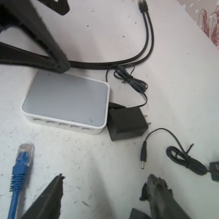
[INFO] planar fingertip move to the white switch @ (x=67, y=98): Left 4.7 centimeters, up 1.4 centimeters
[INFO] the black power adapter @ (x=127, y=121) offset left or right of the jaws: Right 3.1 centimeters
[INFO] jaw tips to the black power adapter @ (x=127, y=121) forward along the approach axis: 9.1 centimeters
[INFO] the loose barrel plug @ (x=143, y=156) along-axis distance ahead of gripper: 7.7 centimeters
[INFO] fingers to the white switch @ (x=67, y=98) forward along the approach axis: 10.0 centimeters
